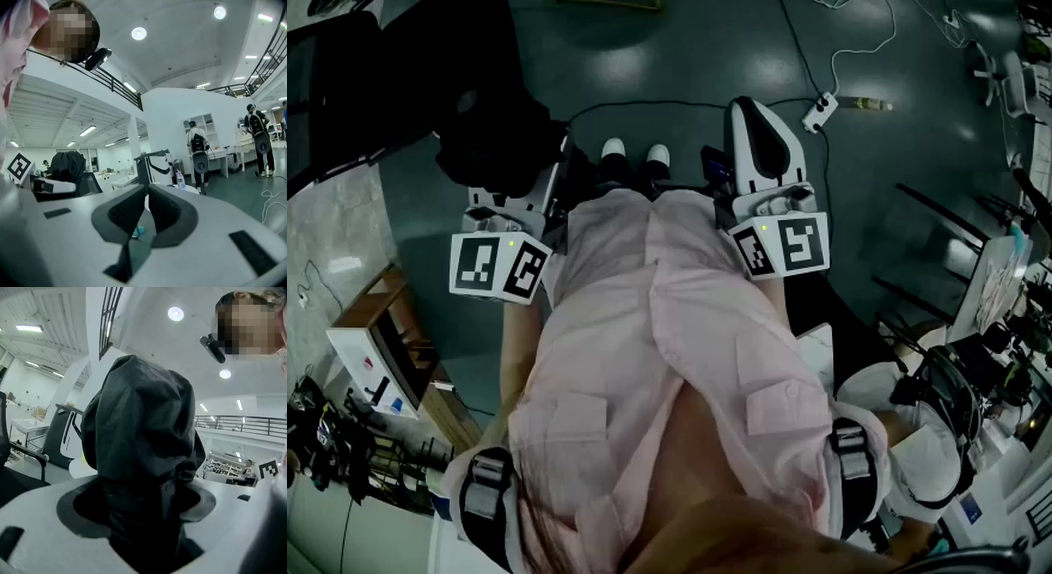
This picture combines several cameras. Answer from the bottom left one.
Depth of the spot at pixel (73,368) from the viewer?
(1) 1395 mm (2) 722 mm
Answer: 1
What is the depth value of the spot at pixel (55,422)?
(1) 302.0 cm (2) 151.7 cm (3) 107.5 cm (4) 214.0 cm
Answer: 3
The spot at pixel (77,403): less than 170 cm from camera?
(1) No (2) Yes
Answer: 1
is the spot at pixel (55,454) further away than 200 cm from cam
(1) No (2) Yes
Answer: 1
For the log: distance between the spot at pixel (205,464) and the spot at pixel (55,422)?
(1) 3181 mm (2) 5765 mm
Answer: 2
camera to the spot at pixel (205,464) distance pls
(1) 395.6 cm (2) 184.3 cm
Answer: 1
